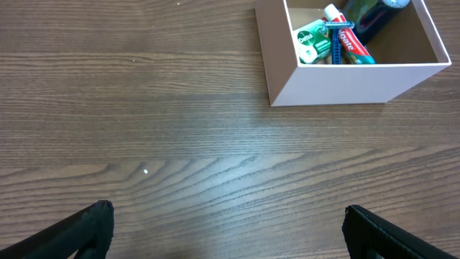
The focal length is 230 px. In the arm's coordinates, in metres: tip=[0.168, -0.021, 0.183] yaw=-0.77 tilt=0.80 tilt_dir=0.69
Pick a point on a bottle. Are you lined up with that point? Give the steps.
Bottle: at (369, 13)
Where the gripper would land, going straight down: (208, 212)
Gap right in the image ≈ 0.207 m
Gap up in the image ≈ 0.262 m
Image right, in the arm's axes = (cos(yaw), sin(yaw)) = (cos(-0.77), sin(-0.77)) = (0.718, -0.696)
Image up, in the arm's axes = (-sin(yaw), cos(yaw)) = (0.696, 0.718)
Move = gap right × image right + gap up × image up = 0.207 × (0.718, -0.696) + 0.262 × (0.696, 0.718) = (0.331, 0.044) m
Target = tip + move = (0.168, -0.021) + (0.331, 0.044) = (0.499, 0.023) m
Distance to move = √(0.331² + 0.044²) = 0.334 m
Lined up (within 0.02 m)? 0.334 ≥ 0.02, so no
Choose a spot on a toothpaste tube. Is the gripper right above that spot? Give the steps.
Toothpaste tube: at (358, 54)
Where the gripper would land, going straight down: (208, 212)
Gap right in the image ≈ 0.208 m
Gap up in the image ≈ 0.221 m
Image right, in the arm's axes = (cos(yaw), sin(yaw)) = (cos(-0.77), sin(-0.77)) = (0.718, -0.696)
Image up, in the arm's axes = (-sin(yaw), cos(yaw)) = (0.696, 0.718)
Move = gap right × image right + gap up × image up = 0.208 × (0.718, -0.696) + 0.221 × (0.696, 0.718) = (0.303, 0.014) m
Target = tip + move = (0.168, -0.021) + (0.303, 0.014) = (0.471, -0.007) m
Distance to move = √(0.303² + 0.014²) = 0.303 m
Lined up (within 0.02 m)? 0.303 ≥ 0.02, so no
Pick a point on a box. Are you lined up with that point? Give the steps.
Box: at (406, 49)
Where the gripper would land, going straight down: (208, 212)
Gap right in the image ≈ 0.257 m
Gap up in the image ≈ 0.213 m
Image right, in the arm's axes = (cos(yaw), sin(yaw)) = (cos(-0.77), sin(-0.77)) = (0.718, -0.696)
Image up, in the arm's axes = (-sin(yaw), cos(yaw)) = (0.696, 0.718)
Move = gap right × image right + gap up × image up = 0.257 × (0.718, -0.696) + 0.213 × (0.696, 0.718) = (0.333, -0.026) m
Target = tip + move = (0.168, -0.021) + (0.333, -0.026) = (0.501, -0.047) m
Distance to move = √(0.333² + (-0.026)²) = 0.334 m
Lined up (within 0.02 m)? 0.334 ≥ 0.02, so no
